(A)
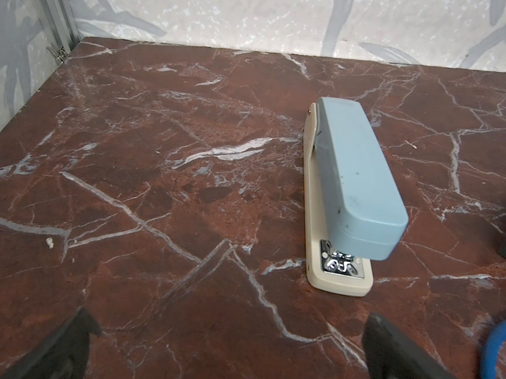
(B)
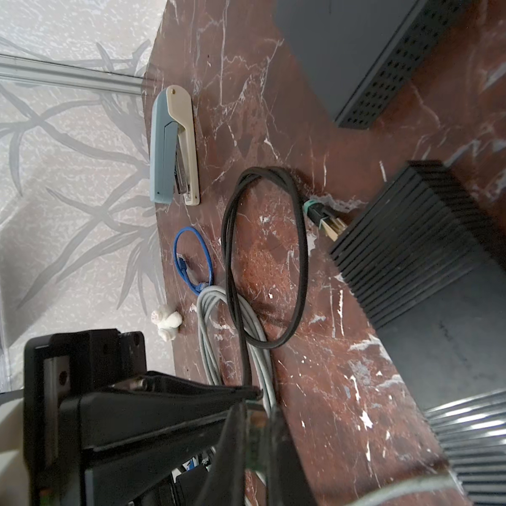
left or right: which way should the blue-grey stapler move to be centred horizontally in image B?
right

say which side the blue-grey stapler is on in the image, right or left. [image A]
right

